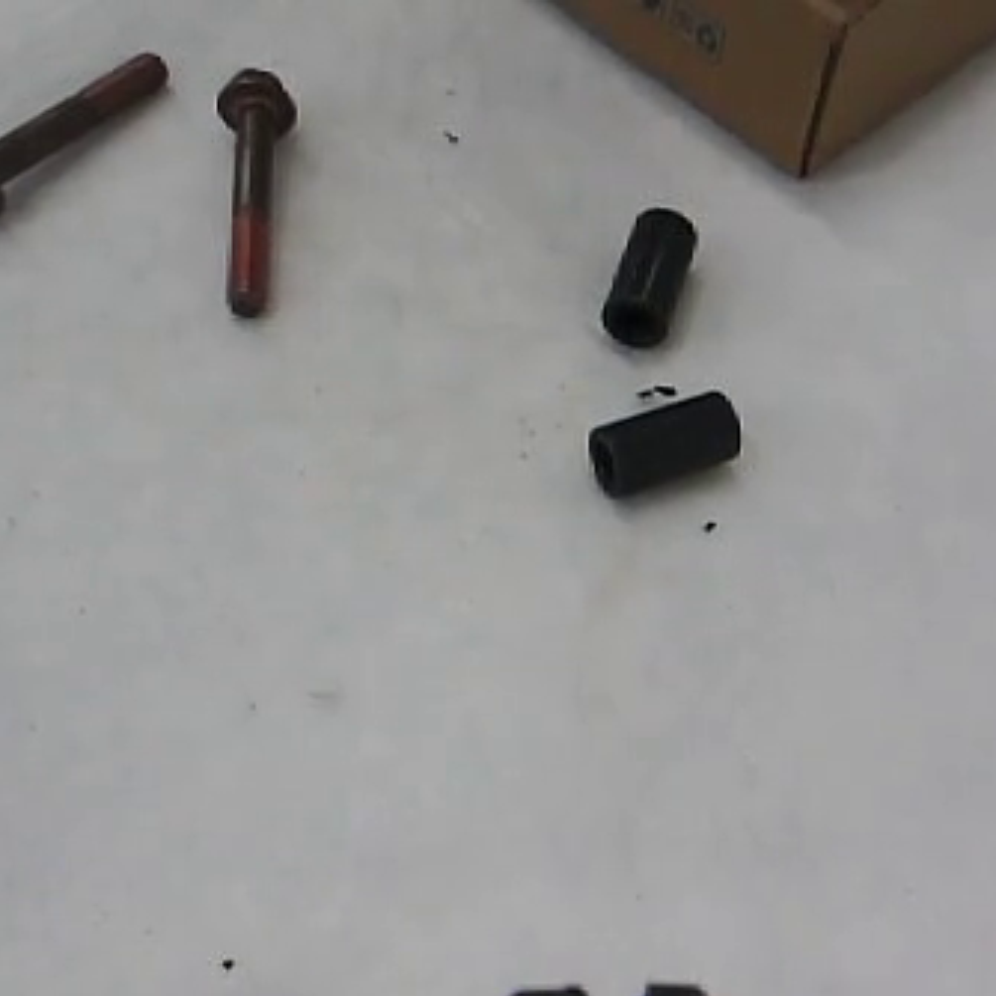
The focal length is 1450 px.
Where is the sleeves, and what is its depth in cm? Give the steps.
Location: (649, 275)
Edge pixels: (626, 346), (672, 208)
Apparent span = √((672 - 626)² + (346 - 208)²) = 145 px
Real span ≈ 3.9 cm
Distance = focal length × real span / apparent span = 1450 × 3.9 / 145 = 39.0 cm
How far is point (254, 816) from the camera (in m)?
0.307
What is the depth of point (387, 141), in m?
0.407
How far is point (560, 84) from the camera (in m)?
0.425
